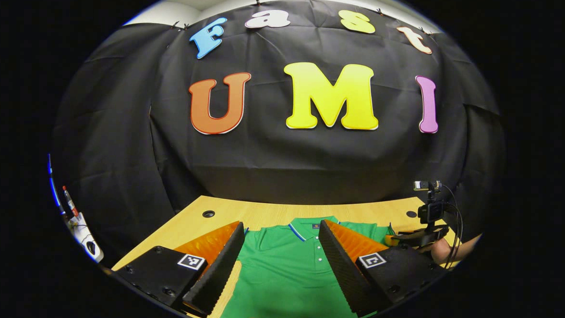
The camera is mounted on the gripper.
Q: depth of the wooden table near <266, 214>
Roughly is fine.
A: 53 cm
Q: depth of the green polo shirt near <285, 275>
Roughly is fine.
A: 25 cm
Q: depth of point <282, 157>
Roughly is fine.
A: 54 cm
